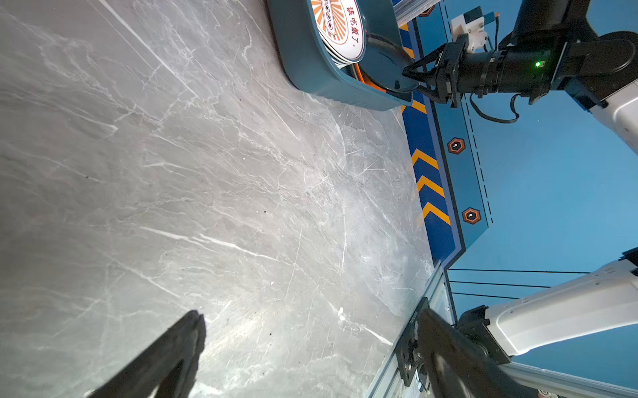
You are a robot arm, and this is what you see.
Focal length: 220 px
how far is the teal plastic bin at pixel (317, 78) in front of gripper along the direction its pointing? ~0.242 m.
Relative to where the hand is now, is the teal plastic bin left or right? Right.
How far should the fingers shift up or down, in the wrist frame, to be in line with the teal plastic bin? 0.085 m up.
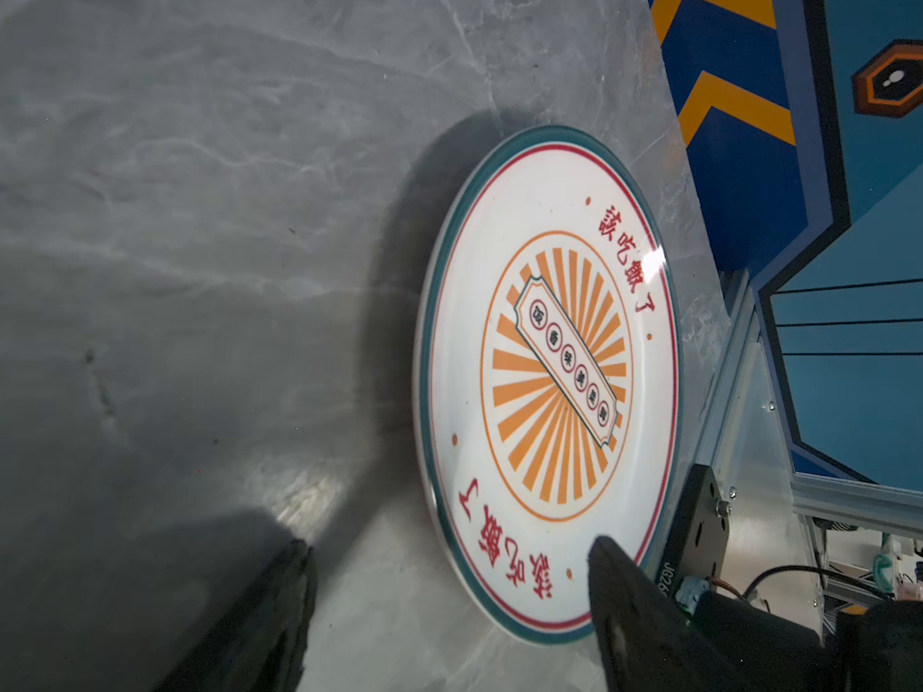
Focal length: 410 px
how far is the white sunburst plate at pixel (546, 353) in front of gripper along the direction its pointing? ~0.082 m.
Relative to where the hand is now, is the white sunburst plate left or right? Right.
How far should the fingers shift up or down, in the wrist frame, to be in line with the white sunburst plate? 0.005 m up.
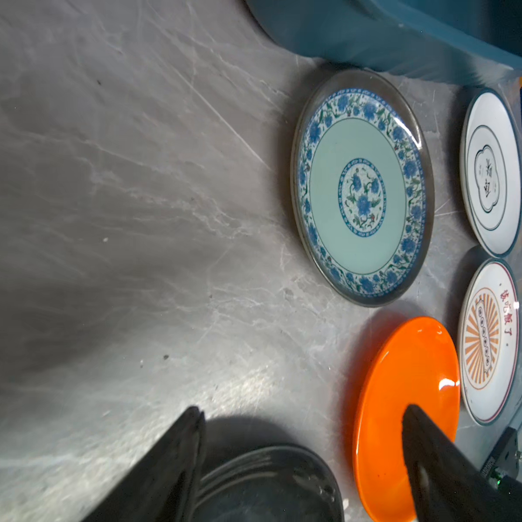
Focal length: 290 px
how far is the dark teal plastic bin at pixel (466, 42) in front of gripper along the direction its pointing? ~0.139 m.
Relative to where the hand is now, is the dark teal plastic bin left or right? Right.
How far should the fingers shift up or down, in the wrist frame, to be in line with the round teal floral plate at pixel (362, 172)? 0.042 m up.
